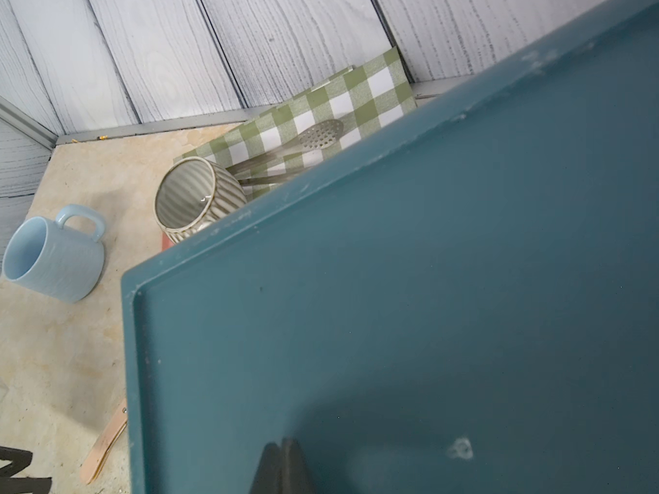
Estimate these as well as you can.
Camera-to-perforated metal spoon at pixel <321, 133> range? 403 mm
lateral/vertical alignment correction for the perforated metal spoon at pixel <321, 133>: right: 39 mm, up: 32 mm
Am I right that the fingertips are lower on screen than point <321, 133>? yes
